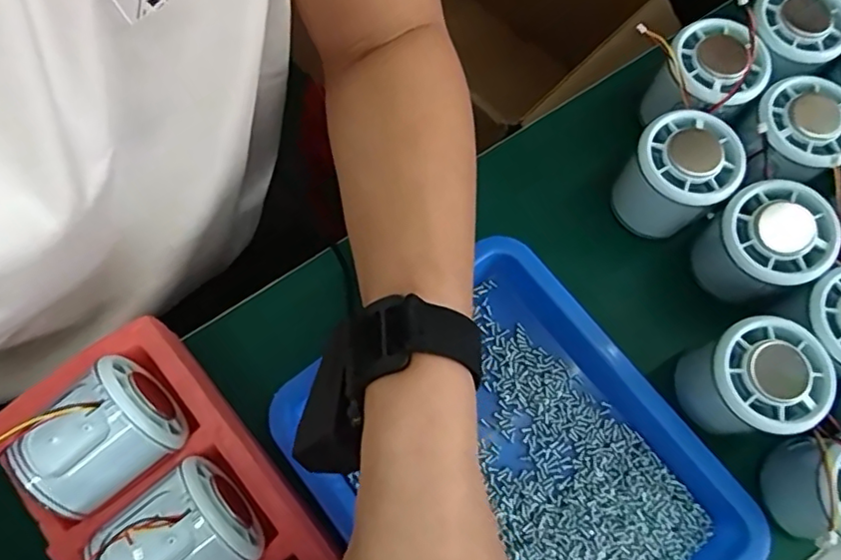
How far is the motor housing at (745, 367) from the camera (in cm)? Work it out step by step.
Edge pixels: (674, 375), (837, 375)
True size ≈ 8.5 cm
Size in pixels = 837 − 674 = 163 px
Focal length ≈ 580 px
Depth = focal length × true size / size in pixels = 580 × 8.5 / 163 = 30.2 cm
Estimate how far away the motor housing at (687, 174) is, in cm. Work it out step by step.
Edge pixels: (613, 212), (733, 130)
True size ≈ 8.5 cm
Size in pixels = √((733 − 613)² + (212 − 130)²) = 145 px
Depth = focal length × true size / size in pixels = 580 × 8.5 / 145 = 34.0 cm
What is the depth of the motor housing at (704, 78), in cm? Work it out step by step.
Edge pixels: (653, 78), (770, 78)
True size ≈ 7.2 cm
Size in pixels = 770 − 653 = 117 px
Depth = focal length × true size / size in pixels = 580 × 7.2 / 117 = 35.7 cm
